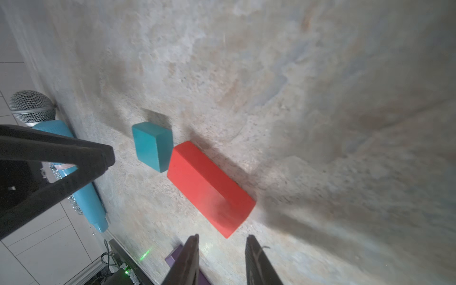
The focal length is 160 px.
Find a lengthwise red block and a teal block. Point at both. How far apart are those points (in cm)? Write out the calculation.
Lengthwise red block: at (224, 203), depth ≈ 9.7 cm
Teal block: at (152, 138), depth ≈ 11.3 cm
Difference across the image ≈ 6.3 cm
Depth difference = 11.3 - 9.7 = 1.6 cm
Distance = √(difference across the image² + depth difference²) = √(6.3² + 1.6²) = 6.5 cm
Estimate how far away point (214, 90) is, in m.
0.095
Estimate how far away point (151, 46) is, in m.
0.113
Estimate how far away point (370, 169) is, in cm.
6.5
